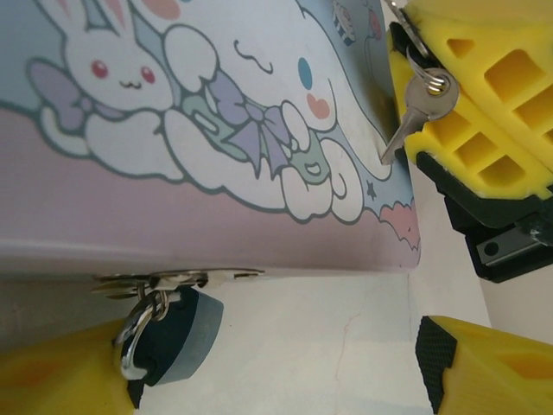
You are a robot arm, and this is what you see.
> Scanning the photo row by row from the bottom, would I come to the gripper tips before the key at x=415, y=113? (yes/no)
yes
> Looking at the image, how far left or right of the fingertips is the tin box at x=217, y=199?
left by 1.1 centimetres
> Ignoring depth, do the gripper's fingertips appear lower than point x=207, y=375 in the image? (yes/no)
no
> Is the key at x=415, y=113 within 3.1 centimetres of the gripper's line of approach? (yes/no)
no
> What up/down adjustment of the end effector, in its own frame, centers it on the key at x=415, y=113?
up by 5.4 centimetres
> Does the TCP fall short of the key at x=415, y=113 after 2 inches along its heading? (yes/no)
no
